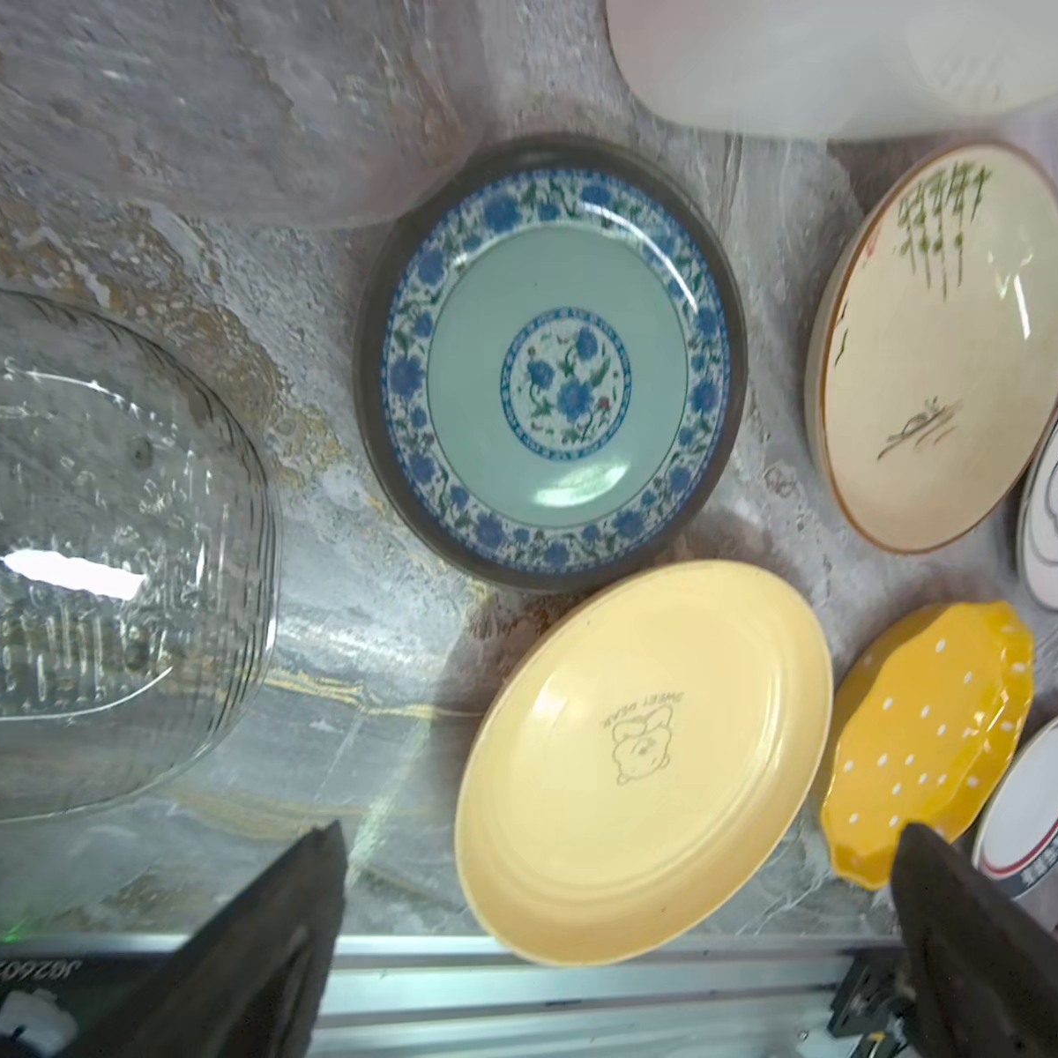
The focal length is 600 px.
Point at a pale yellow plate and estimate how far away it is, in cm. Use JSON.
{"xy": [651, 740], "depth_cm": 30.5}
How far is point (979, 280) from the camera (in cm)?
31.0
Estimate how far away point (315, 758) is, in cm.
23.1
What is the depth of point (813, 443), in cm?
26.9
